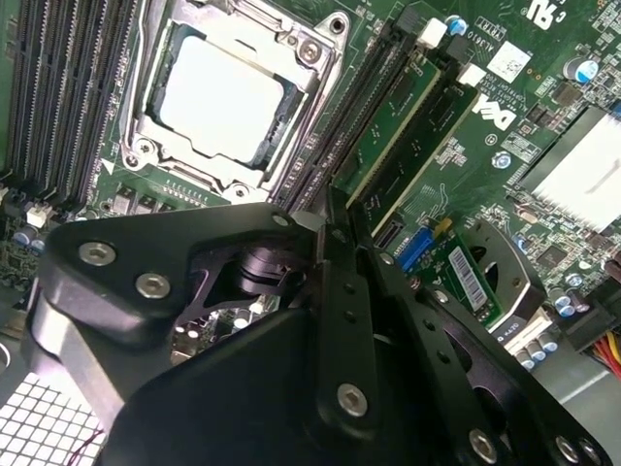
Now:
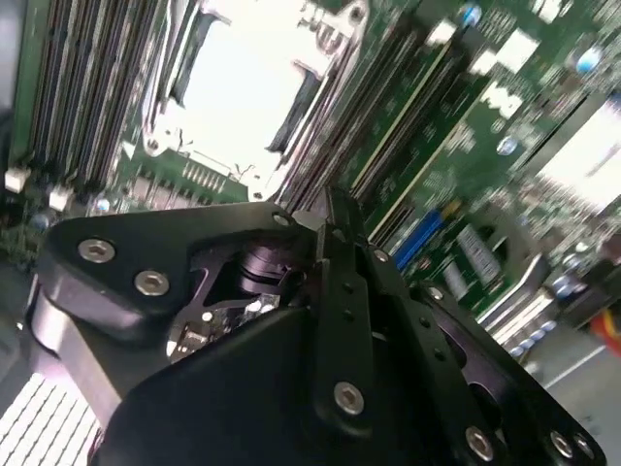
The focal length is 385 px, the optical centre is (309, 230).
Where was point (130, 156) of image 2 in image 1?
[110, 173]
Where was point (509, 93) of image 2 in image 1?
[502, 106]
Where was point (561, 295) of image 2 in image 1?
[563, 315]
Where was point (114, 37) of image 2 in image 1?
[86, 53]
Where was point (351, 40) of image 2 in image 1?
[332, 52]
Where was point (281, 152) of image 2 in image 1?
[263, 169]
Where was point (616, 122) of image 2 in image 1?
[618, 135]
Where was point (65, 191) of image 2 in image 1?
[43, 209]
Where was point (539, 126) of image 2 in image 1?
[536, 139]
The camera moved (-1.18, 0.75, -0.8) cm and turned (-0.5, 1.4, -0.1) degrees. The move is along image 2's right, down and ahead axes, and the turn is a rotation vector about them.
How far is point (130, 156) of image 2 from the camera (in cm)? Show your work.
In image 1: (110, 173)
Lens distortion: small
Corrected for the turn = (110, 173) rotated by (0.5, -1.4, 0.1) degrees = (98, 168)
Disparity in x = 98 - 130 = -32 px
Pixels from centre = 98 - 309 = -211 px
Depth = (focal length * move right - pixels from centre * move ahead) / disparity = (385 * (-1.18) - (-211) * (-0.8)) / (-32) = (-454.3 - 168.8) / (-32) = -623.1 / (-32) = 19.5 cm
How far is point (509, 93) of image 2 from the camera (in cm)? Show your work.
In image 1: (502, 106)
Lens distortion: small
Corrected for the turn = (502, 106) rotated by (0.5, -1.4, 0.1) degrees = (491, 104)
Disparity in x = 491 - 509 = -18 px
Pixels from centre = 491 - 309 = 182 px
Depth = (focal length * move right - pixels from centre * move ahead) / disparity = (385 * (-1.18) - 182 * (-0.8)) / (-18) = (-454.3 - (-145.6)) / (-18) = -308.7 / (-18) = 17.1 cm
